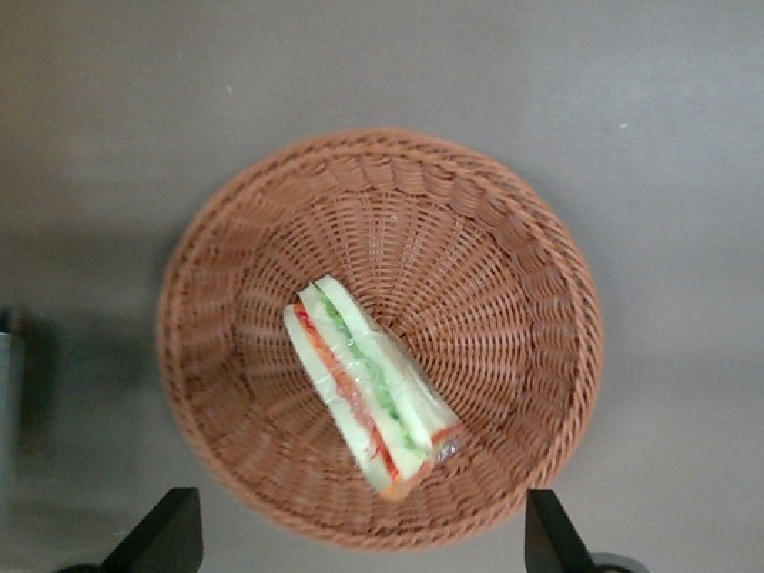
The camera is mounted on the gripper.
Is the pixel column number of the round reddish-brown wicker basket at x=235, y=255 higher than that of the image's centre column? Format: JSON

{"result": "no"}

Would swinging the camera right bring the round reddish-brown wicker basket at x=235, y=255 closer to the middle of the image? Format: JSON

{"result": "no"}

